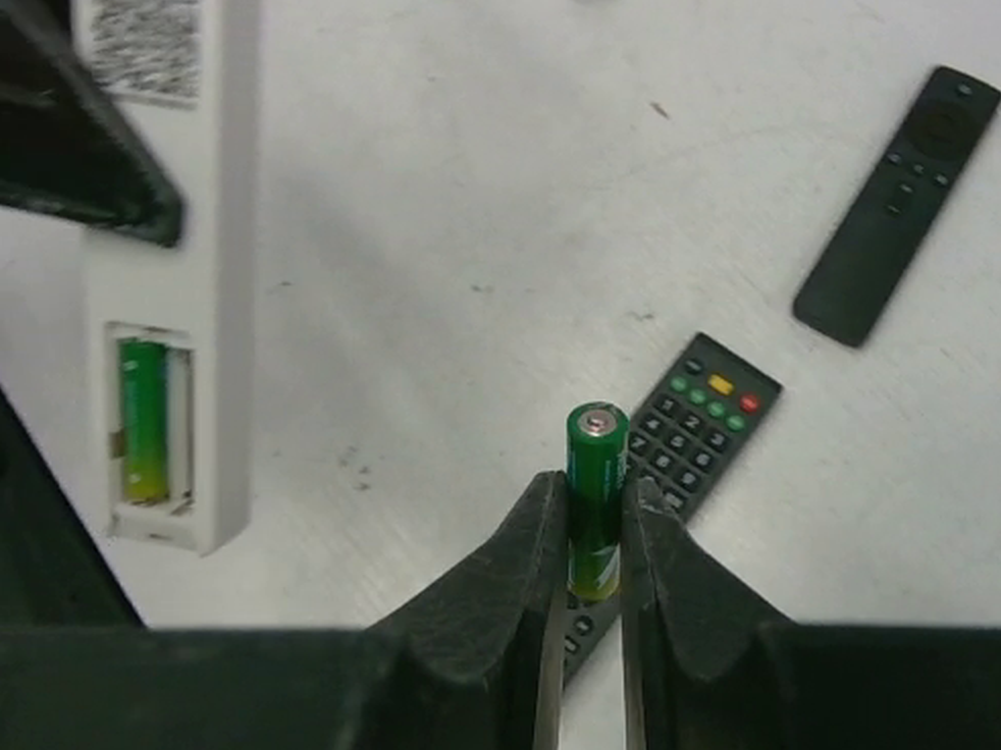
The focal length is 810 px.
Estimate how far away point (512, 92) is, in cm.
42.1
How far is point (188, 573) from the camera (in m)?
0.364
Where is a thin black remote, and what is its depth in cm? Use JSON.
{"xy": [843, 298], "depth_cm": 36.4}
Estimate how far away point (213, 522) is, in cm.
21.1
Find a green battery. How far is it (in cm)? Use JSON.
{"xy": [598, 424], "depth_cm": 13.0}
